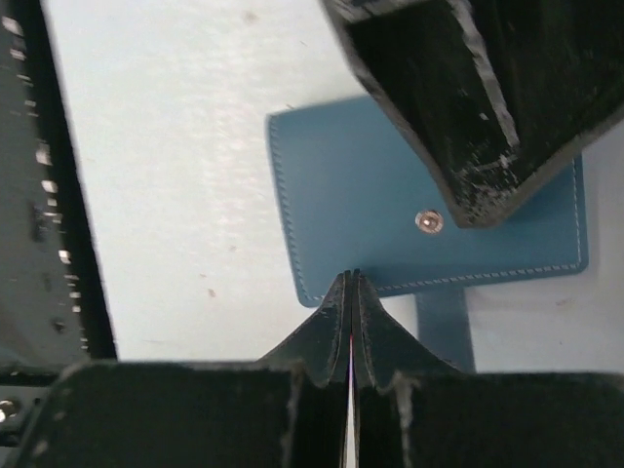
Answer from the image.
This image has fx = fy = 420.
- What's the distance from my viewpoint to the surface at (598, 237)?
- 6.1 inches
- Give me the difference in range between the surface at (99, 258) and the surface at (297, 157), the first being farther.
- 2.4 inches
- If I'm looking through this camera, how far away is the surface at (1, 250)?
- 8.6 inches
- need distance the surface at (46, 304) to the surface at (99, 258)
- 1.6 inches
